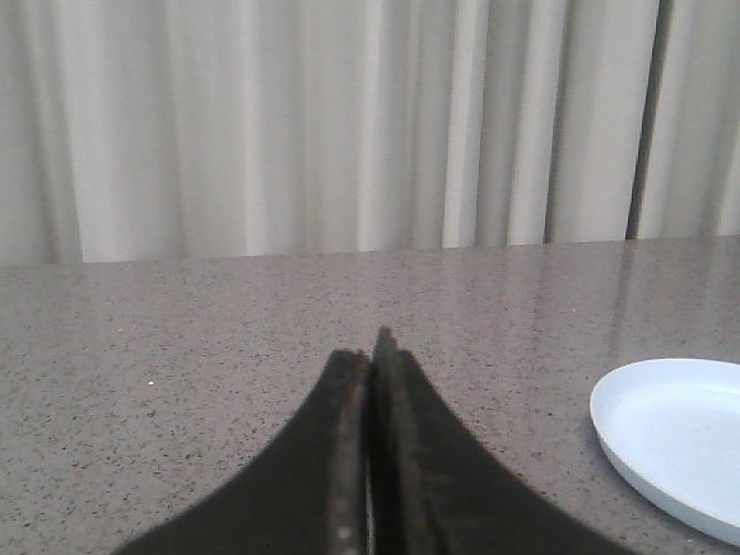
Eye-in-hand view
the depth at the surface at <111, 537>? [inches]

Looks like 12.9 in.

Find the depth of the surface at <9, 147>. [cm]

67.6 cm, roughly.

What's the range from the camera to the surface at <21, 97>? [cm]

The camera is 66.7 cm from the surface at <21, 97>.

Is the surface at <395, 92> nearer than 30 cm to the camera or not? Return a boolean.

False

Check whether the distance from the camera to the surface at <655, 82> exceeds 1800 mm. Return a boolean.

False

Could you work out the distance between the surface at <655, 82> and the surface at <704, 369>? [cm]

I get 44.7 cm.

